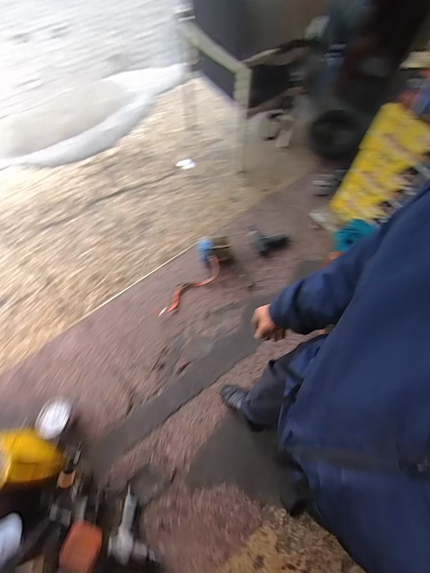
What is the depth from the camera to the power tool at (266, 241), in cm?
170.6
